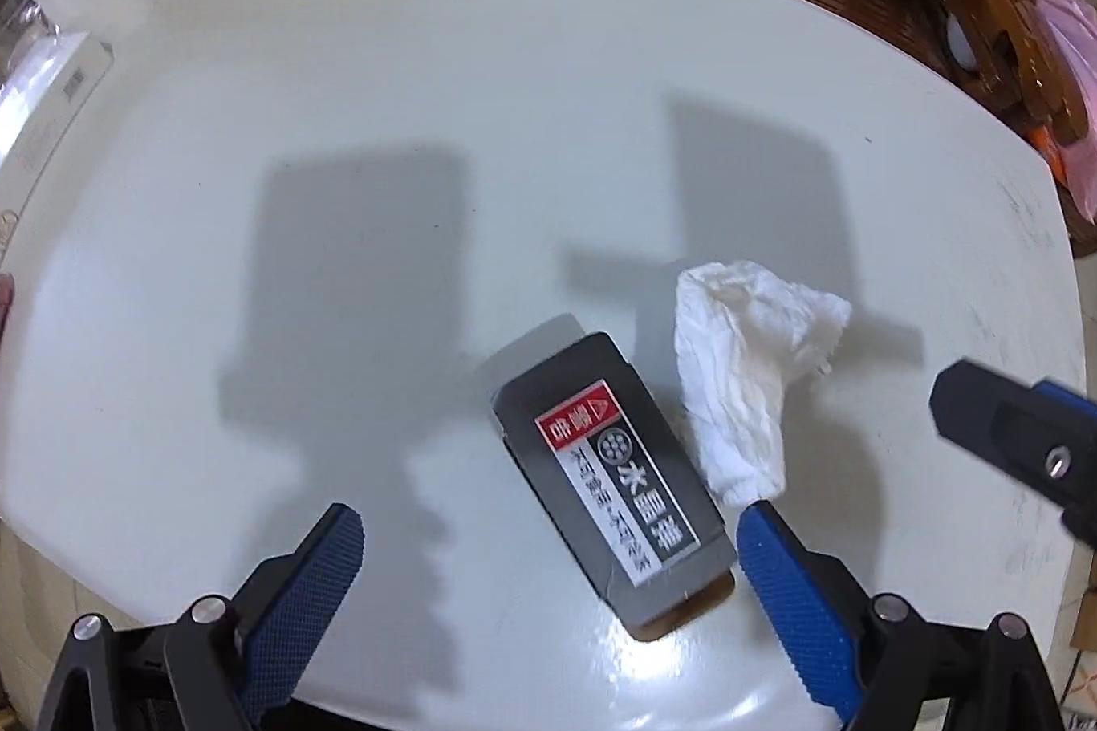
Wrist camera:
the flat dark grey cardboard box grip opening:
2.0 in
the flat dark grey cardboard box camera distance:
6.5 in
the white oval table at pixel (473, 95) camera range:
8.3 in
